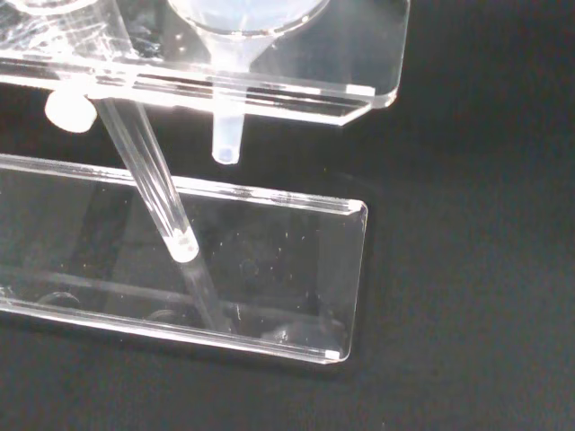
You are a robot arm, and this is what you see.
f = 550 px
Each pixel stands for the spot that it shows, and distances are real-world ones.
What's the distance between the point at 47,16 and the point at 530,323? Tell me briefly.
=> Approximately 25.8 centimeters.
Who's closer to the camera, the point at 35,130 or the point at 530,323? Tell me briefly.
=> That would be the point at 530,323.
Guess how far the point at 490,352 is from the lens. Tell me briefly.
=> That's 27.8 centimeters.
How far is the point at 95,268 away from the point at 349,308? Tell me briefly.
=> Somewhere around 14.1 centimeters.
